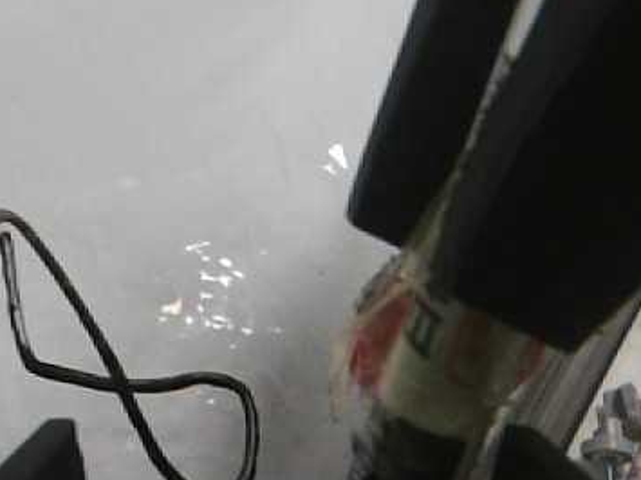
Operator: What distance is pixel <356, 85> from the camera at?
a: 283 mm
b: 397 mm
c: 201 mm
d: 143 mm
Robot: a
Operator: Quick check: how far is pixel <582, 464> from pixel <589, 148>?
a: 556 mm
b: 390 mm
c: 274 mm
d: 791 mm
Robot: b
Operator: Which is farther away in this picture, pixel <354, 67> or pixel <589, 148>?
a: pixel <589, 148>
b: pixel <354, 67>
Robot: b
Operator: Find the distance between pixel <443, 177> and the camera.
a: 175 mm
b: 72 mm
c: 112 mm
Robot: c
